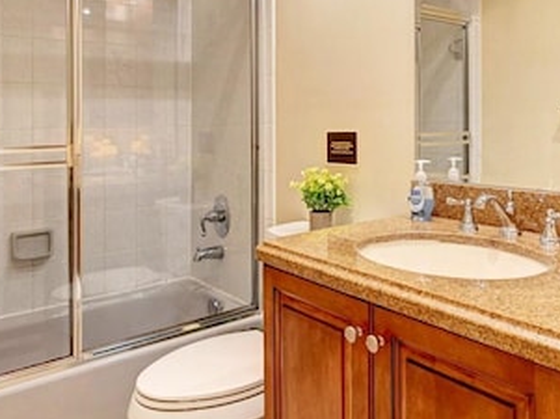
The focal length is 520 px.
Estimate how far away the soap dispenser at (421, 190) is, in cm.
158.5
